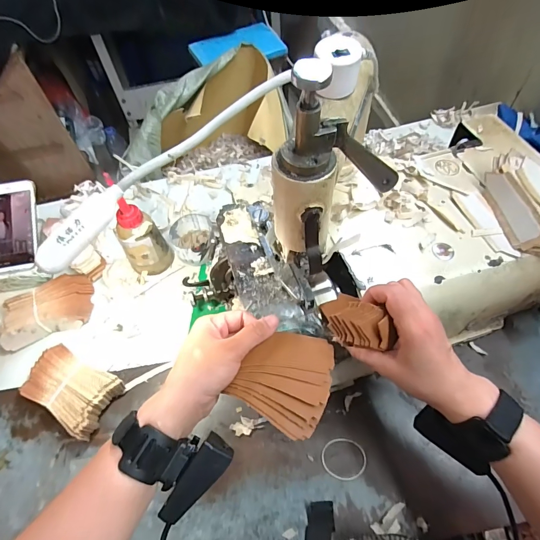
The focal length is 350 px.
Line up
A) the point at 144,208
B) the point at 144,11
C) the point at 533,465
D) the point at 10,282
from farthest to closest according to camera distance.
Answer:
the point at 144,11 → the point at 144,208 → the point at 10,282 → the point at 533,465

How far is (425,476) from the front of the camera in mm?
411

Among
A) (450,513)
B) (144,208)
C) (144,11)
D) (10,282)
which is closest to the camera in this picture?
(450,513)

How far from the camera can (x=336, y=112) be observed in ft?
1.03

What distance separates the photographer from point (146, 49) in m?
1.70

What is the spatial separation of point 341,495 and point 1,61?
1.57 metres

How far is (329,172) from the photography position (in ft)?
0.85

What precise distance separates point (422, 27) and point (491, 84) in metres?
0.23

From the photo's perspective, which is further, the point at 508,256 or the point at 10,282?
the point at 10,282

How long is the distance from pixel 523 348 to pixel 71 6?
1.81 meters

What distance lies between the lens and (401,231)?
42.6 cm

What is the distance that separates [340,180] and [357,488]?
375mm

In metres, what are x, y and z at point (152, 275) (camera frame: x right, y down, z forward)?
(-0.185, 0.009, 0.558)

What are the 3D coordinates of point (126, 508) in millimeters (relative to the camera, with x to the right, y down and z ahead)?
(-106, 177, 263)

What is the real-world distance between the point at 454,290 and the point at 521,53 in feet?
1.86

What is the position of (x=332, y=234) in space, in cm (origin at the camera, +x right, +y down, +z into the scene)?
(7.5, -4.2, 42.4)

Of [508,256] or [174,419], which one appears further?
[508,256]

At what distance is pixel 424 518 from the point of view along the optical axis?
38.9 centimetres

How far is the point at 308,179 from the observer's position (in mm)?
255

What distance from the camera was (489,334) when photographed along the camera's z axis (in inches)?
19.19

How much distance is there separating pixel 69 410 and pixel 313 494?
30.3 centimetres

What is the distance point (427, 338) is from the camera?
11.96 inches

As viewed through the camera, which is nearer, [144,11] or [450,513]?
[450,513]
